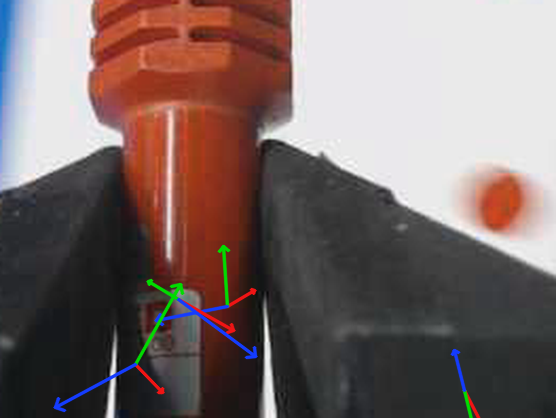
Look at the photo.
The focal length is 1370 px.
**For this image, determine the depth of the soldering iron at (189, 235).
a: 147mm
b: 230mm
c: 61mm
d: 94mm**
a

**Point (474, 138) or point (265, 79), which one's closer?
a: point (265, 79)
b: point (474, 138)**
a

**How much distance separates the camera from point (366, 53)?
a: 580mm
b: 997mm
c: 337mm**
c

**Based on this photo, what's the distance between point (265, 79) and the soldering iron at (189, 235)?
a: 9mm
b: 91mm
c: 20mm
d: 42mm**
c

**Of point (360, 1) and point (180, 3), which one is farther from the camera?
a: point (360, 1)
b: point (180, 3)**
a

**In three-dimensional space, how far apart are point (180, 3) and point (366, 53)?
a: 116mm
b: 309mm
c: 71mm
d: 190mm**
d

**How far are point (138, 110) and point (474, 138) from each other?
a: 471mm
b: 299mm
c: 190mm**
c

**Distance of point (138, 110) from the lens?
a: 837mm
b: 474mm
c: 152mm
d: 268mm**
c

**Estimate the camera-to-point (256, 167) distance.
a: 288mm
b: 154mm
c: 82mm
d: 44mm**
b

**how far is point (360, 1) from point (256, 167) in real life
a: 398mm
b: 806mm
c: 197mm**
c

